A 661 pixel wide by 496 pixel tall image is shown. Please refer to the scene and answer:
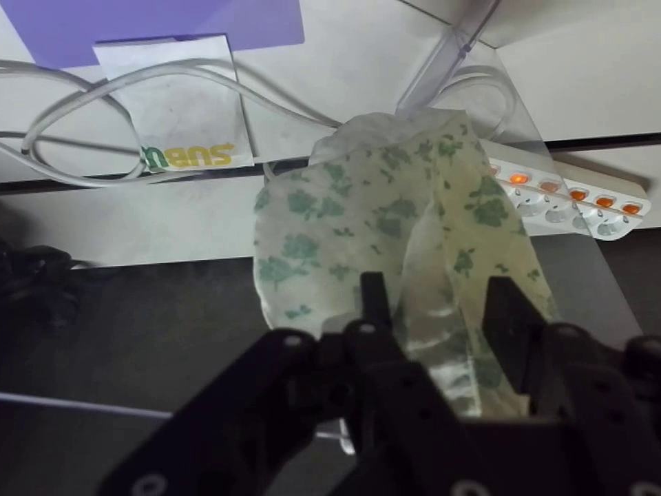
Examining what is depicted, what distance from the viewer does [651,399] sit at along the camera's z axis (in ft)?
0.376

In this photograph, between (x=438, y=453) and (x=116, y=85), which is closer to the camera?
(x=438, y=453)

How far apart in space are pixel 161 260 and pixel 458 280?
61.3 centimetres

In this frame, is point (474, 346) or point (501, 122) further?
point (501, 122)

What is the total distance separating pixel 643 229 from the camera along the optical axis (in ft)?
2.350

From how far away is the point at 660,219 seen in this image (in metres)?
0.690

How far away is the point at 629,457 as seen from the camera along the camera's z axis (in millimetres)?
75

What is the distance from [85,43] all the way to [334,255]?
15.75 inches

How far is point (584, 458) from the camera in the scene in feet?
0.266

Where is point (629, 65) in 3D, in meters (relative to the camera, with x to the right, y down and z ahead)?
(0.304, -0.186, 0.505)

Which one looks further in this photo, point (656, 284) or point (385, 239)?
point (656, 284)

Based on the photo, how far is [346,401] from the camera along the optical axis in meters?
0.122

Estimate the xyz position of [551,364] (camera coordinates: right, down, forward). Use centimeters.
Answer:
(4.9, 2.6, 11.1)

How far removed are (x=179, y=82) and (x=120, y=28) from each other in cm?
6.6

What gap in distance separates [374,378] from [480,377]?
0.093m

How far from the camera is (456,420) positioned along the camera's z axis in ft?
0.285

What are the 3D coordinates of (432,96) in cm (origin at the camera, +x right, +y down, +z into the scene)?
(9.8, -14.7, 48.5)

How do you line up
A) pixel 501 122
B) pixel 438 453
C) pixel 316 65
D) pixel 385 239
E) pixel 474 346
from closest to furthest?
1. pixel 438 453
2. pixel 474 346
3. pixel 385 239
4. pixel 316 65
5. pixel 501 122

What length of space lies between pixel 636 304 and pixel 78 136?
2.347ft

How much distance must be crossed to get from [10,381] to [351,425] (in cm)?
71.0

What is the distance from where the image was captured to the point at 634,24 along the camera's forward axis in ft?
1.546

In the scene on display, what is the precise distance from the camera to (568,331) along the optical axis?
125 mm

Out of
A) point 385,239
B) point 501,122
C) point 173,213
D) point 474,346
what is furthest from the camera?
point 173,213
